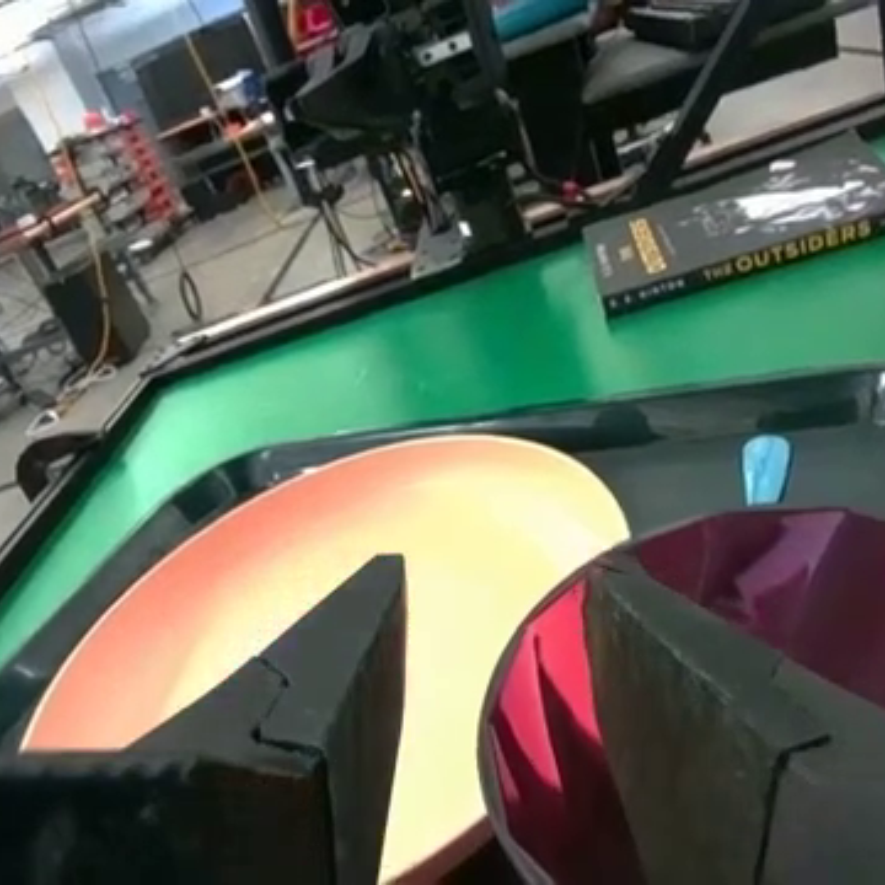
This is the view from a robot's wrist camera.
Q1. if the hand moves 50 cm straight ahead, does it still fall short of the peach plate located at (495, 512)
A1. no

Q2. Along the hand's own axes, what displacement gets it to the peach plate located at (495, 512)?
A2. right: 2.2 cm; down: 9.7 cm; forward: 24.1 cm

